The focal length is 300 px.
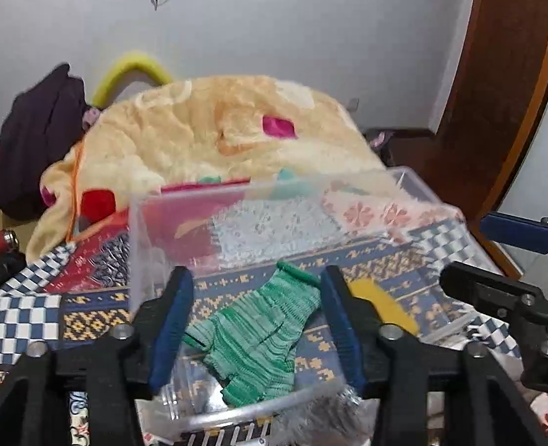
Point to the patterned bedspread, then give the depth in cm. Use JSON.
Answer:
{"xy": [95, 313], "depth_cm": 21.1}

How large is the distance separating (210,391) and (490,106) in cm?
225.5

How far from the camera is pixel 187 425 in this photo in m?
0.110

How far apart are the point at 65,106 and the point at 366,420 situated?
0.840 m

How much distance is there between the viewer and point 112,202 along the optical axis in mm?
495

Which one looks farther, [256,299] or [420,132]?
[420,132]

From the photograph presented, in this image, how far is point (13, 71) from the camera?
89.5 centimetres

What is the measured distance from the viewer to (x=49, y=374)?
0.057 m

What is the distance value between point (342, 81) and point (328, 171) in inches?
51.14

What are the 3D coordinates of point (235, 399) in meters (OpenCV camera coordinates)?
(-0.022, 0.110, 0.166)

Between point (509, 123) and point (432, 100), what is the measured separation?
0.696 m

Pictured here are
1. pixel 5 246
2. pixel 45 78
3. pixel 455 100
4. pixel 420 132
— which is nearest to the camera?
pixel 5 246

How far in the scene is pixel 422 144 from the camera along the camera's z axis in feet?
6.969

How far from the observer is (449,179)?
1846mm

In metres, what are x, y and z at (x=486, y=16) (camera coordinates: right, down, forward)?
(1.505, -1.356, 1.332)

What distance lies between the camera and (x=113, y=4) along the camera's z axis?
932 mm

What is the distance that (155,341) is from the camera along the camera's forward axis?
0.078 meters

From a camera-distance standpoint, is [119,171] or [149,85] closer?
[119,171]
